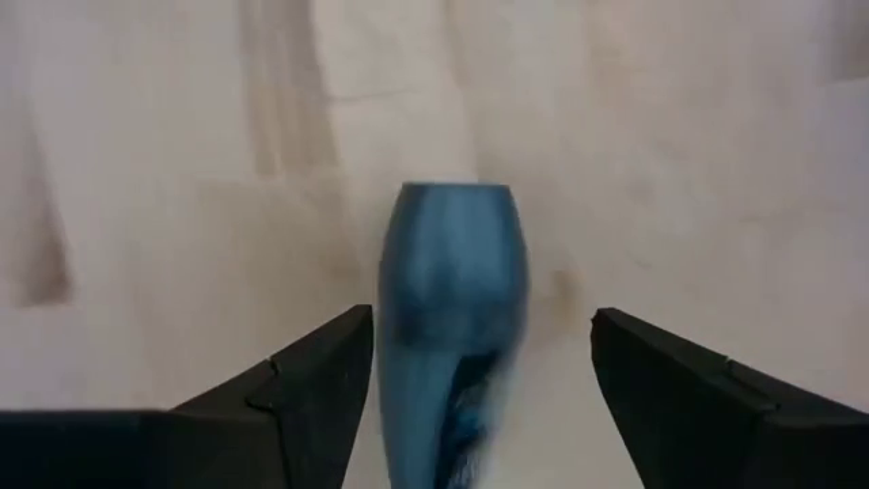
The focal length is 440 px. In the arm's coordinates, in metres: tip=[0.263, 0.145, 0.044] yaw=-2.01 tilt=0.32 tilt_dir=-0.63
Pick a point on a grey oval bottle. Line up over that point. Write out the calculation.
Grey oval bottle: pixel (452, 306)
Where the gripper would land: (478, 321)
Gap right in the image ≈ -0.006 m
Gap up in the image ≈ 0.004 m
Image right, in the arm's axes = (cos(yaw), sin(yaw)) = (cos(-2.01), sin(-2.01)) = (-0.425, -0.905)
Image up, in the arm's axes = (-sin(yaw), cos(yaw)) = (0.905, -0.425)
Move = gap right × image right + gap up × image up = -0.006 × (-0.425, -0.905) + 0.004 × (0.905, -0.425) = (0.006, 0.004) m
Goal = tip + move = (0.263, 0.145) + (0.006, 0.004) = (0.269, 0.149) m
Length of the move = √(0.006² + 0.004²) = 0.007 m
Lined up to begin with (within 0.02 m)? 0.007 < 0.02, so yes
